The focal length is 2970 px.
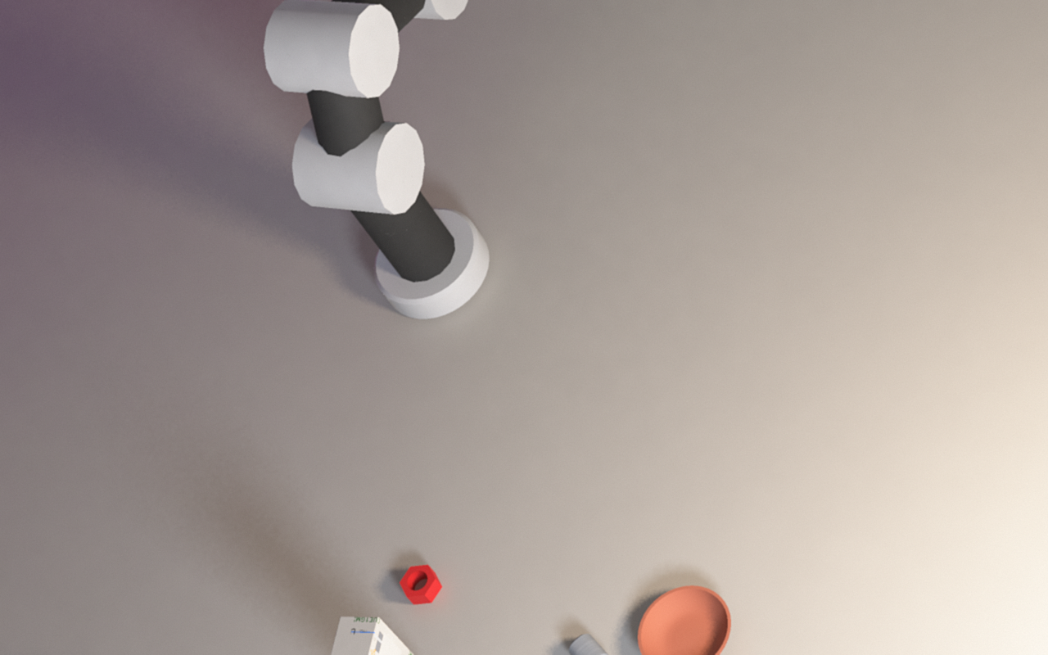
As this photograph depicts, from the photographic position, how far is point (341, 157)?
110.45 inches

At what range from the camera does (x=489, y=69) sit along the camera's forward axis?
3.116 meters

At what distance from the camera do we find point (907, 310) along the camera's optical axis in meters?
2.759

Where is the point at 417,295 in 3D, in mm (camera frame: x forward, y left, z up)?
(2944, 106, 31)

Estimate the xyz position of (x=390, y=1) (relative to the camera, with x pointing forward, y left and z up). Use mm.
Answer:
(2851, 128, 313)

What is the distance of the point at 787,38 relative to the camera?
2985 mm

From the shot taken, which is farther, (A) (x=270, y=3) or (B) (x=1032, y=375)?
(A) (x=270, y=3)

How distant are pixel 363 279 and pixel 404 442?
0.212 m

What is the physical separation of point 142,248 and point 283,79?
1.493 ft

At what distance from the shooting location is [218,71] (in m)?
3.266

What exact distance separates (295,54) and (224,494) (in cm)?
47.0

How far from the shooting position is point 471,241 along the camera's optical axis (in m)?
2.955

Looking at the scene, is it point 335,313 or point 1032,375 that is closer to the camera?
point 1032,375

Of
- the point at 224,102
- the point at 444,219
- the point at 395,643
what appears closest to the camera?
the point at 395,643

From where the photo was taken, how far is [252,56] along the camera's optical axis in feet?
10.687

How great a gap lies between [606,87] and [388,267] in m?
0.295

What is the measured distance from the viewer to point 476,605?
9.078 ft

